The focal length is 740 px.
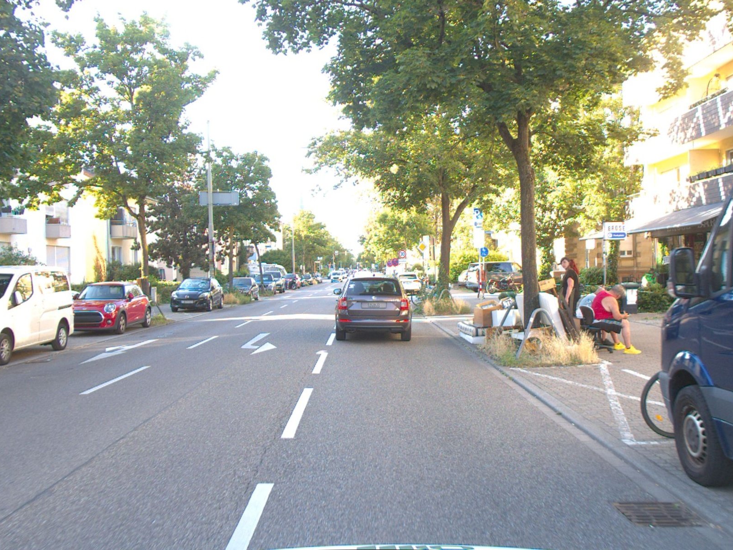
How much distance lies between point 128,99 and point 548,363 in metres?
19.5

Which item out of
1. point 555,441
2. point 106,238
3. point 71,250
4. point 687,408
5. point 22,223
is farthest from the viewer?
point 106,238

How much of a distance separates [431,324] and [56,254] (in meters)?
30.8

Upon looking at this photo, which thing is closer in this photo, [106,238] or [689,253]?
[689,253]

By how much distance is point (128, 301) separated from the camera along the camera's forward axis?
21890 mm

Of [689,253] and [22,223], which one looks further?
[22,223]

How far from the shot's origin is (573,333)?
1276 cm

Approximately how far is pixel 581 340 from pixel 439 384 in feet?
10.8

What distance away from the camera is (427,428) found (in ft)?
24.2

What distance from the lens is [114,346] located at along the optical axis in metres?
17.7

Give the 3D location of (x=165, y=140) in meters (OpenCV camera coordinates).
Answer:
(-6.99, -4.46, 25.82)

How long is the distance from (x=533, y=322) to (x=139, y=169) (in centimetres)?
1522

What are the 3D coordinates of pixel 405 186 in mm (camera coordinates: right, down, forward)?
(1474, -3198, 28003)

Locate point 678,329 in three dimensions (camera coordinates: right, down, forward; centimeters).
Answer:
(242, 41, 572)

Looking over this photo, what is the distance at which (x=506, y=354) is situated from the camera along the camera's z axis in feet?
41.7

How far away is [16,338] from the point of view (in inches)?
574

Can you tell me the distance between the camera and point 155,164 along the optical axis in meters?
25.1

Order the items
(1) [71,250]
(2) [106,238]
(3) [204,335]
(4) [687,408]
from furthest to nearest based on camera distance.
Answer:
(2) [106,238], (1) [71,250], (3) [204,335], (4) [687,408]

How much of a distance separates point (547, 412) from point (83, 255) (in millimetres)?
45711

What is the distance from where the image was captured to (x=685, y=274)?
4.98 m

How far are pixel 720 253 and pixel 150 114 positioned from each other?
72.0ft

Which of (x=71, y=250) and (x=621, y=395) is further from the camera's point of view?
(x=71, y=250)

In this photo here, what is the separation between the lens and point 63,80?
42.2 feet
